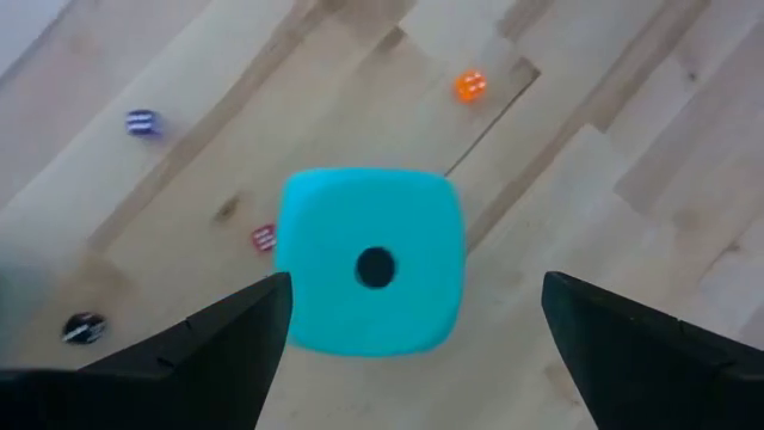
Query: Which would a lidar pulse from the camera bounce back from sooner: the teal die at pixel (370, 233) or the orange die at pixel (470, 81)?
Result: The teal die.
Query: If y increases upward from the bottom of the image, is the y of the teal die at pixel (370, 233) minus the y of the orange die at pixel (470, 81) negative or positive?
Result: Negative.
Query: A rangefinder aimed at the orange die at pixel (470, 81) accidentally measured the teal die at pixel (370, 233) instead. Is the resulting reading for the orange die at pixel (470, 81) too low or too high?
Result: Too low.
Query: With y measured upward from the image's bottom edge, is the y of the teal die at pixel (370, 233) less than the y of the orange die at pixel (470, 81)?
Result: Yes.
